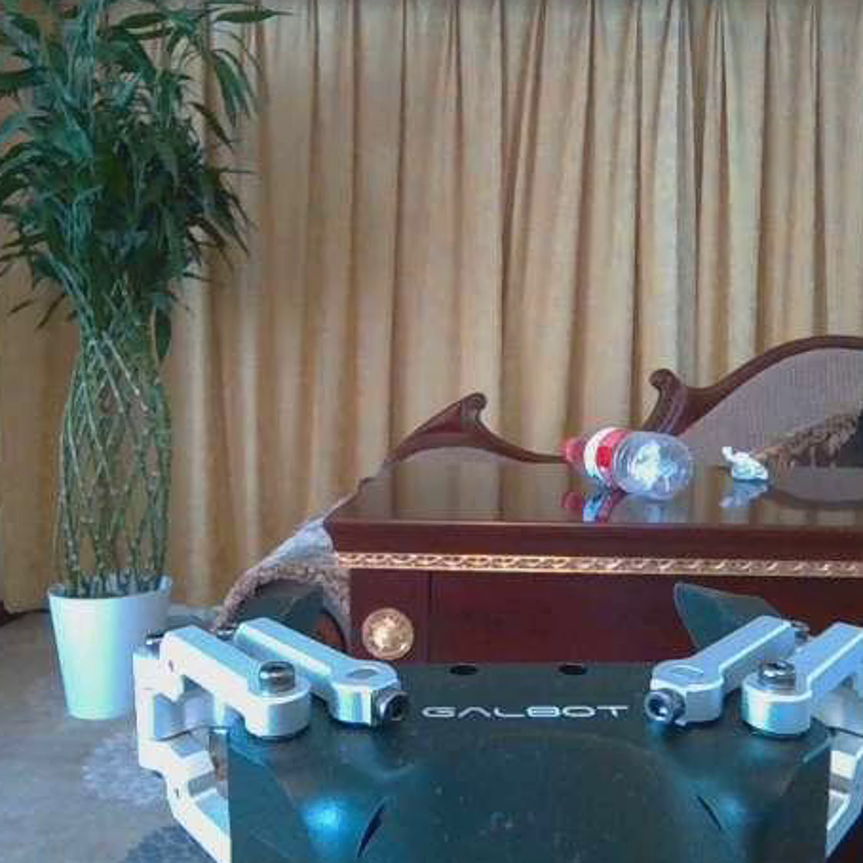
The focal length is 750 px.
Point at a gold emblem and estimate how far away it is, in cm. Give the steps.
Position in the image: (386, 630)
Edge pixels: (362, 633), (413, 633)
Apparent size = 413 − 362 = 51 px
True size ≈ 4.3 cm
Depth = focal length × true size / apparent size = 750 × 4.3 / 51 = 63.2 cm
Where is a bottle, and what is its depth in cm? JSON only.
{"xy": [647, 464], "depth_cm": 71.6}
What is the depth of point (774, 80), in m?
2.665
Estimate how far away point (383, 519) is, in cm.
61.6
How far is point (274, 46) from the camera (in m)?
2.638
